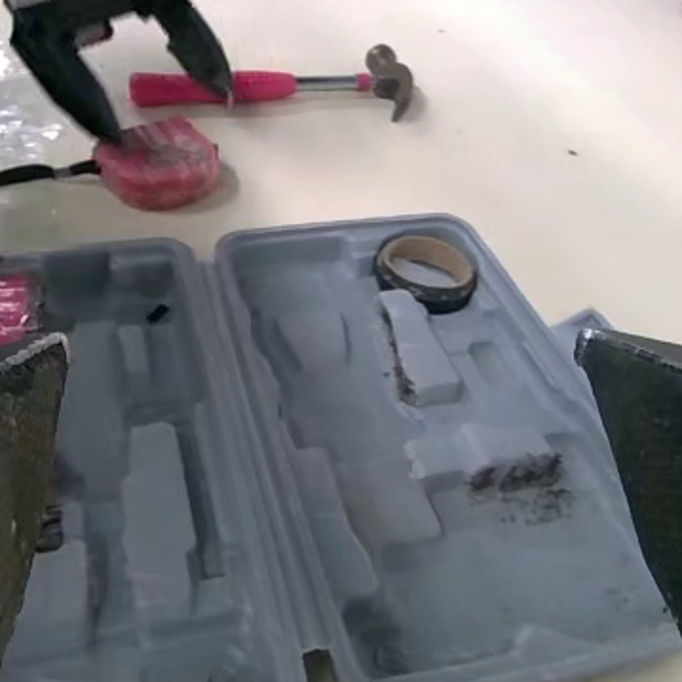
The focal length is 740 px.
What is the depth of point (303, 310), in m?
0.300
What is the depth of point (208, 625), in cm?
20.3
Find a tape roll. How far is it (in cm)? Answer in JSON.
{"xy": [407, 255], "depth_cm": 32.3}
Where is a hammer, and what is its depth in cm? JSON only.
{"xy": [390, 78], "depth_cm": 44.9}
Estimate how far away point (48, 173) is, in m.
0.383
